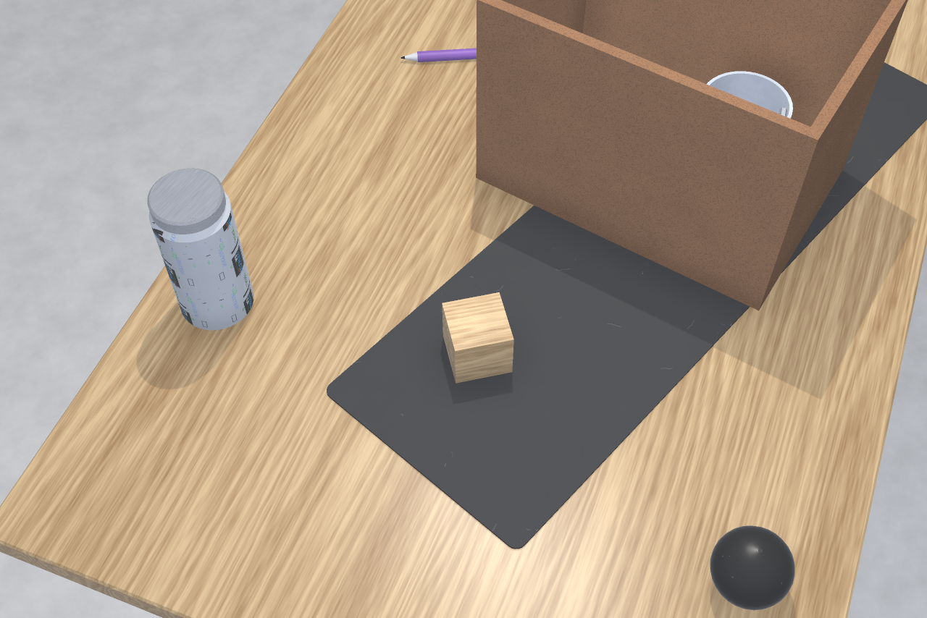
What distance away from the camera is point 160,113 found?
219.4 cm

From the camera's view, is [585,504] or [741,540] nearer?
[741,540]

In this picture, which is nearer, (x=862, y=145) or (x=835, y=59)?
(x=835, y=59)

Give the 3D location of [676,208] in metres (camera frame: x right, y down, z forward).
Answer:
(0.184, -0.087, 1.011)

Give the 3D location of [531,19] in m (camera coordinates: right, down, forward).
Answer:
(0.056, -0.235, 0.947)

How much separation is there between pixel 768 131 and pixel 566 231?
260 millimetres

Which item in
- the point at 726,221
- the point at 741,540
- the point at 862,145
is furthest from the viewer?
the point at 862,145

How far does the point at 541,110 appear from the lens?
3.334 feet

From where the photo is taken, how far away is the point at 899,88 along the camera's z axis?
121.0 centimetres

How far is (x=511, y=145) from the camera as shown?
1.074 meters

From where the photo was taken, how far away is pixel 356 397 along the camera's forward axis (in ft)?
3.270

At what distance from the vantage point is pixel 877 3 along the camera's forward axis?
3.213ft

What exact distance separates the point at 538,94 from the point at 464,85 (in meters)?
0.230

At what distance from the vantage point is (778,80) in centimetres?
109.6

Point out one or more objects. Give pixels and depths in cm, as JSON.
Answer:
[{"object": "block", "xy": [477, 337], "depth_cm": 97.1}, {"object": "jar", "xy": [200, 248], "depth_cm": 94.1}]

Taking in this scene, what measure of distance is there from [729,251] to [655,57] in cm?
25.4

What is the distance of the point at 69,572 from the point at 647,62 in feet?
1.983

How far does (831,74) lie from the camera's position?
105.7 centimetres
